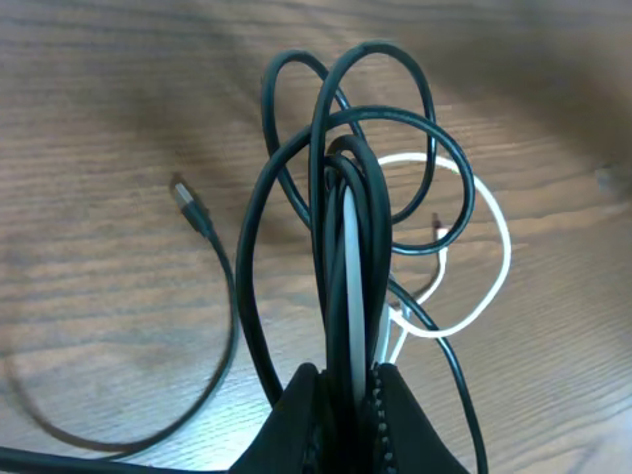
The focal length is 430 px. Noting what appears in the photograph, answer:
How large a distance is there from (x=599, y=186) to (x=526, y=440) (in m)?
0.24

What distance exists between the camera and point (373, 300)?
0.306 ft

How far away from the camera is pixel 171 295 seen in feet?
0.89

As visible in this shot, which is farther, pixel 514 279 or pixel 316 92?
pixel 514 279

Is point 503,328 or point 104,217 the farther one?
point 503,328

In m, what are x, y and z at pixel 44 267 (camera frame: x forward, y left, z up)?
(0.254, 0.154, -0.018)

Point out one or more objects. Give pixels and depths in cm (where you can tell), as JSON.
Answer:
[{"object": "black cable", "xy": [382, 237]}, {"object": "small plug", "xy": [188, 204], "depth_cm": 27.8}, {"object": "white cable", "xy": [354, 275]}]

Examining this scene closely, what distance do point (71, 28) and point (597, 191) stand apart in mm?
433

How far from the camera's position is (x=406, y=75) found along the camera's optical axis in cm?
33.3

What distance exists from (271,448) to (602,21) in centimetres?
51.2

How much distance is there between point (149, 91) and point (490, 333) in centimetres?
30.2

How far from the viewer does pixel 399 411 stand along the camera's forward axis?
0.07 m

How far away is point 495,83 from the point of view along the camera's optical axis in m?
0.36

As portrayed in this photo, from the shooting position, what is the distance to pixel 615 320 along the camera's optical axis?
14.51 inches

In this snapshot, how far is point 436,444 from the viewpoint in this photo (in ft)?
0.20

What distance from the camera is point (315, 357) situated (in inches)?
11.46

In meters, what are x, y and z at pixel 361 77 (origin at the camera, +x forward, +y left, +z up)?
(0.321, -0.035, 0.121)

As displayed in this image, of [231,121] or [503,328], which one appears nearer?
[231,121]
